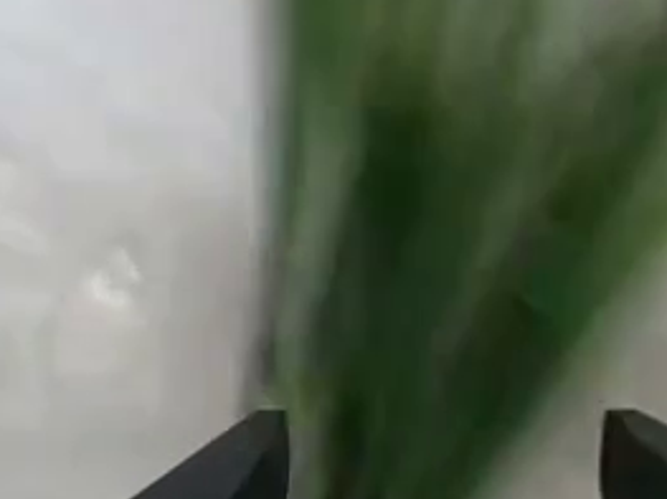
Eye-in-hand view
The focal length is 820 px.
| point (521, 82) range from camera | 12 centimeters. |
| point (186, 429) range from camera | 14 centimeters. |
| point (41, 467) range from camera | 15 centimeters. |
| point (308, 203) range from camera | 13 centimeters. |
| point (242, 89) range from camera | 13 centimeters. |
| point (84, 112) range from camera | 14 centimeters. |
